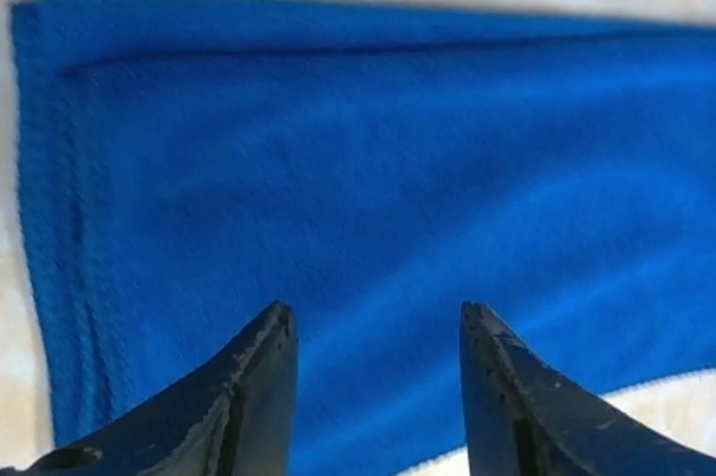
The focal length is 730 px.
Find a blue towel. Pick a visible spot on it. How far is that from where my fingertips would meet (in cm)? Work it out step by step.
Where the fingertips would meet: pixel (377, 322), depth: about 14.9 cm
Blue towel: pixel (378, 165), depth: about 20.9 cm
Ahead = object depth - fingertip depth = 20.9 - 14.9 = 6.0 cm
Right of the fingertips: about 0.0 cm
Down from the fingertips: about -3.7 cm
Distance = sqrt(ahead^2 + right^2 + down^2) = sqrt(6.0^2 + 0.0^2 + (-3.7)^2) = 7.0 cm
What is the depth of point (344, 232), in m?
0.209
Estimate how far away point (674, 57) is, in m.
0.256
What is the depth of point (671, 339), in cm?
31.4
